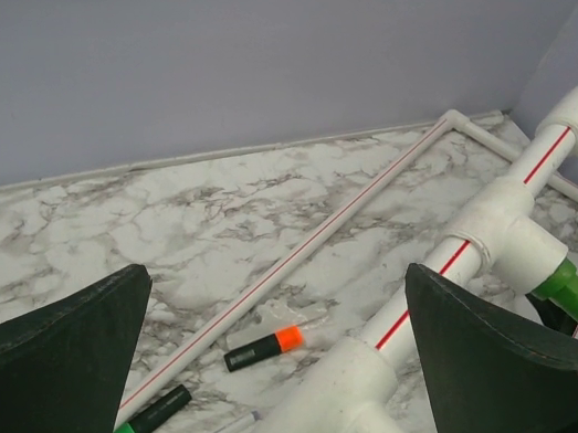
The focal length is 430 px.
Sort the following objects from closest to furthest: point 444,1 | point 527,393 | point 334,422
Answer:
point 527,393 → point 334,422 → point 444,1

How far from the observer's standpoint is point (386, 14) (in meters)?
0.682

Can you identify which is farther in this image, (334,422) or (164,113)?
(164,113)

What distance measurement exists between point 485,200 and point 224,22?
0.490 meters

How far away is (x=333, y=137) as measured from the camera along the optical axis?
0.857 meters

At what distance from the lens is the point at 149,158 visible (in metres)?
0.765

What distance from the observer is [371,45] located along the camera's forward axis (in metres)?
0.721

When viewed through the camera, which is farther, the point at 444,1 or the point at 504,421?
the point at 444,1

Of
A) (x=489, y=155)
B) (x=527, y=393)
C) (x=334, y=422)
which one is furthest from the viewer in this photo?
(x=489, y=155)

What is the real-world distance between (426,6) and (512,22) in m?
0.204

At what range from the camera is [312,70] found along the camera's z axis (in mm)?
723

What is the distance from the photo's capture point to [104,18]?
1.823ft

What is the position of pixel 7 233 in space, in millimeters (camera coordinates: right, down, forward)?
(-423, 26, 652)

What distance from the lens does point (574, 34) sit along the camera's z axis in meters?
0.818

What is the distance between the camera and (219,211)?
71.7 cm

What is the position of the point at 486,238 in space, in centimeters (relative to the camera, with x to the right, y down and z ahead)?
(10.8, 1.2, 23.4)

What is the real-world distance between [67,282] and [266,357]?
302mm

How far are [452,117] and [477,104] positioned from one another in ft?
0.302

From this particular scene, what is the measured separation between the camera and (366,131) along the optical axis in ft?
2.878

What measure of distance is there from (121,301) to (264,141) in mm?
715

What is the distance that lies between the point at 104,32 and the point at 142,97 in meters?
0.115

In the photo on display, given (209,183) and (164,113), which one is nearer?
(164,113)

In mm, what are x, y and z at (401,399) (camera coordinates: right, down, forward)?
(148, 240, 561)
